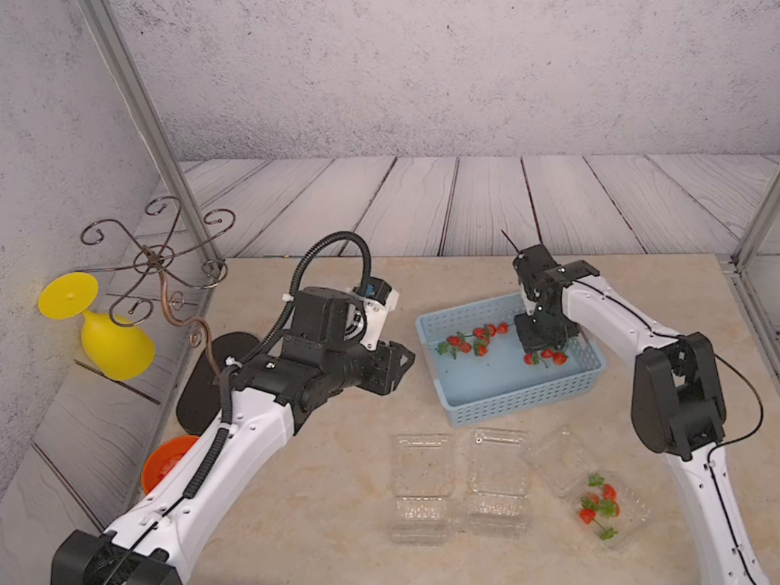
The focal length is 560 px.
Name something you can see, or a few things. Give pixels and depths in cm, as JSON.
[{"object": "dark wire jewellery stand", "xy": [158, 255], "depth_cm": 80.2}, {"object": "yellow plastic goblet", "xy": [117, 346], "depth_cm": 78.9}]
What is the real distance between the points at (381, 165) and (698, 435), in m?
0.748
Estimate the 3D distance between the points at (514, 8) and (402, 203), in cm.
43.0
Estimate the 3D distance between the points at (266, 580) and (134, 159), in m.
0.733
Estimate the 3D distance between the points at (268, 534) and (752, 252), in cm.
111.4
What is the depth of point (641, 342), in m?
0.663
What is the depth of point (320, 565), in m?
0.829
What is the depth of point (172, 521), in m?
0.437
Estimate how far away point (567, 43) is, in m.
0.917
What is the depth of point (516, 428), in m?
0.973
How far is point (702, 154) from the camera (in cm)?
108.1
